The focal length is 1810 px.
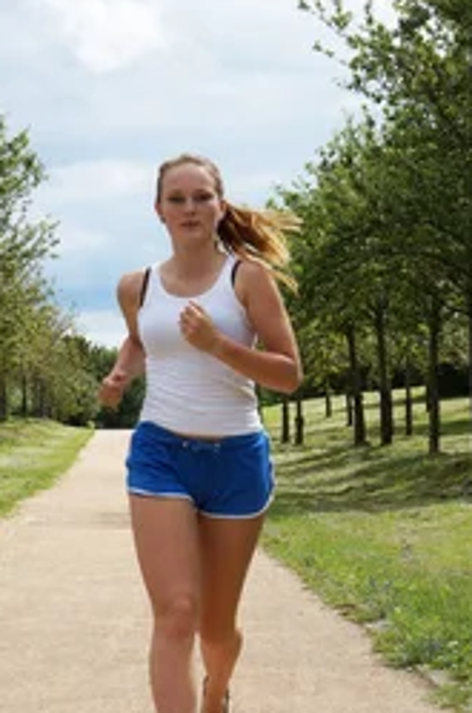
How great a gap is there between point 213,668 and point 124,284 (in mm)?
1587

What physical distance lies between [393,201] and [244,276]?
27.0 meters

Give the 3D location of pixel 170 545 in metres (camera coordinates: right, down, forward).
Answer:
(-0.24, 0.70, 6.65)

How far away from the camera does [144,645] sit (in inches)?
465

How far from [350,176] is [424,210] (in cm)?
390

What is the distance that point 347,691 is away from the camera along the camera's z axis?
32.4 ft

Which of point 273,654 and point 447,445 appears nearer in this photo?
point 273,654

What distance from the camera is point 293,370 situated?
6602mm

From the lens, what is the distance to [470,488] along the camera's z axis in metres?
30.5

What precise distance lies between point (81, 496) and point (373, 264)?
26.7 feet

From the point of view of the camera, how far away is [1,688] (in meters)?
9.94

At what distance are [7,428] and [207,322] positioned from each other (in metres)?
70.9

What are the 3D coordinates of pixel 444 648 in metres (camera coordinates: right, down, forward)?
(1.29, 1.80, 11.09)

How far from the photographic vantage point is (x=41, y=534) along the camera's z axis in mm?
21752

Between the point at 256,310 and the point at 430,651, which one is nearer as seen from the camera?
the point at 256,310

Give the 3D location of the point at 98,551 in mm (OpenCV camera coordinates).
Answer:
(-1469, 2081, 19254)

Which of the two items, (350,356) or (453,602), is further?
(350,356)

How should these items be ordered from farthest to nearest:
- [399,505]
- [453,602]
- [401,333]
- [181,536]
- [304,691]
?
[401,333] > [399,505] > [453,602] > [304,691] > [181,536]

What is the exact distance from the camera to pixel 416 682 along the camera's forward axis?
33.5ft

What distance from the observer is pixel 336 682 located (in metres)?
10.2

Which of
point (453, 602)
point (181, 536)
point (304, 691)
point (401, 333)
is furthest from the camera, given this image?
point (401, 333)

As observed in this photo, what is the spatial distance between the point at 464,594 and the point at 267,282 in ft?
28.8

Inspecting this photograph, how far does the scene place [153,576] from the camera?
668cm
